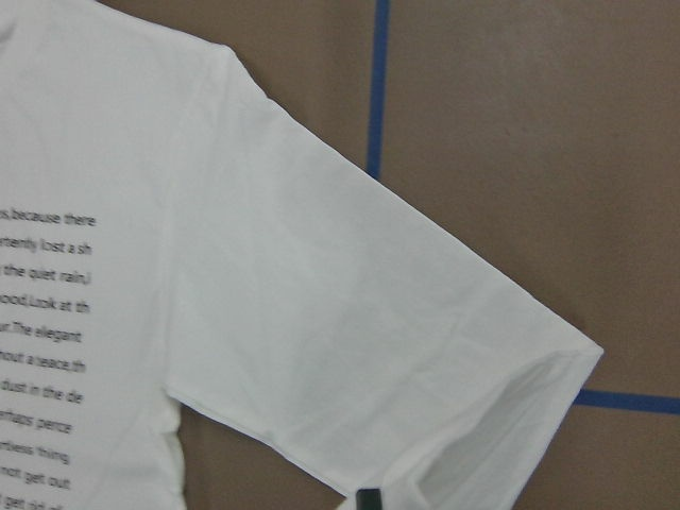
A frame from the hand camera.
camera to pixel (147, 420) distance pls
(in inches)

14.0 inches.

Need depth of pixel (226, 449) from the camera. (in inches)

13.7 inches.

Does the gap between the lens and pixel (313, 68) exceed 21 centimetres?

Yes.

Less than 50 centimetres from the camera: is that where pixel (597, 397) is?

Yes.

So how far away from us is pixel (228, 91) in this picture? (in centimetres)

37.0 centimetres.

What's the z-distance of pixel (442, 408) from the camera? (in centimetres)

31.4 centimetres.

